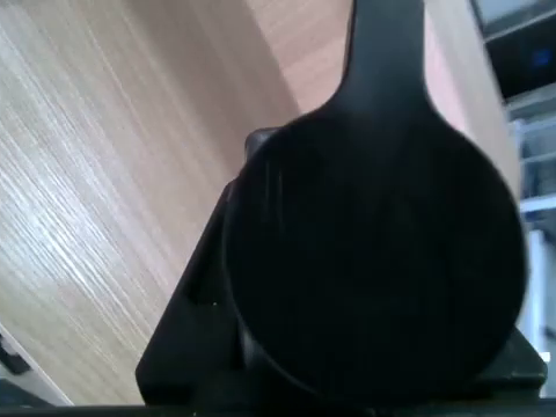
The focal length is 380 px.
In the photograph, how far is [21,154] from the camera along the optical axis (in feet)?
1.010

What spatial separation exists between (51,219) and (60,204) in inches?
0.59

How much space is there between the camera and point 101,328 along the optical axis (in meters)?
0.332

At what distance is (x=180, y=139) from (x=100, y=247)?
5.77 inches

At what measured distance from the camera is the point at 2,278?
0.941 ft

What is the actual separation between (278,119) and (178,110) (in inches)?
6.59

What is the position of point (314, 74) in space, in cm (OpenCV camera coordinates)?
(5.3, -19.6, 55.3)

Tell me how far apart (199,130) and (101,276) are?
196 millimetres

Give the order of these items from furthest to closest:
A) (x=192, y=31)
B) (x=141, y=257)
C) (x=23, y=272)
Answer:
1. (x=192, y=31)
2. (x=141, y=257)
3. (x=23, y=272)

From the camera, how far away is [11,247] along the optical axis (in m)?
0.293

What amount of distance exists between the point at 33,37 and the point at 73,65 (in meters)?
0.036

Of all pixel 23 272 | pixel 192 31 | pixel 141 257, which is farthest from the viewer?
pixel 192 31

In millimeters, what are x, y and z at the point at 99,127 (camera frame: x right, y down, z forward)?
(-170, -76, 358)

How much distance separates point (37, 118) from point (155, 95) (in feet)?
0.403

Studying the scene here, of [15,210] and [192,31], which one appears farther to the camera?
[192,31]

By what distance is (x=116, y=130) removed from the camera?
37.0 cm

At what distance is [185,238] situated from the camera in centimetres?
40.6

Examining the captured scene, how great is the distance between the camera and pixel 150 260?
37.3 centimetres

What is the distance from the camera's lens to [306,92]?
0.576 m

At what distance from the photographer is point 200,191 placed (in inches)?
16.93

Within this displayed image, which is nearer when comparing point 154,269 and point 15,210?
point 15,210

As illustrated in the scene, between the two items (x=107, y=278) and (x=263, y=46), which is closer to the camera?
(x=107, y=278)

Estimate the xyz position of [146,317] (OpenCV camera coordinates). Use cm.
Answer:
(-12.6, 10.5, 36.3)
